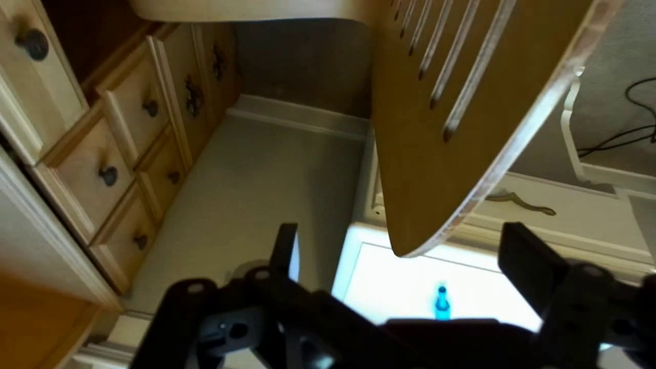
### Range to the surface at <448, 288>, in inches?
Approx. 21.6 inches.

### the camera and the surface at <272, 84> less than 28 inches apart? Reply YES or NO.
NO.

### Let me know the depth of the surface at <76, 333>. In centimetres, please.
Approx. 65.7 centimetres.

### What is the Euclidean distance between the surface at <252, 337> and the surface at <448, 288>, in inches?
Approx. 19.1 inches.

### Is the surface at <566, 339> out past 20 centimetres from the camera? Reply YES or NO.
NO.

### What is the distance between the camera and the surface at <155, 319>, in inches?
Approx. 3.8 inches.

